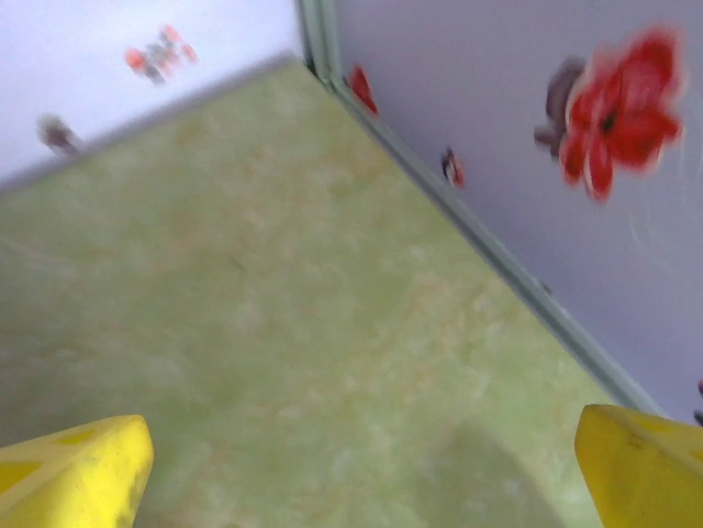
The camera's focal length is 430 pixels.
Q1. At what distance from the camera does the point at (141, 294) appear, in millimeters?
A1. Somewhere near 381 mm.

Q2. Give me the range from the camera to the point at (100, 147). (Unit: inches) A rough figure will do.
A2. Roughly 19 in.

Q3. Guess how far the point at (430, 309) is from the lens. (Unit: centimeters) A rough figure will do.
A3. Roughly 36 cm from the viewpoint.

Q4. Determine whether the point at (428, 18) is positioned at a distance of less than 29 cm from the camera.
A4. no

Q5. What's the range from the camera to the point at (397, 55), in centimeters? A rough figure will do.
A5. 43 cm from the camera.

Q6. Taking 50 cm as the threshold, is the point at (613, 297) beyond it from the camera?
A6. no

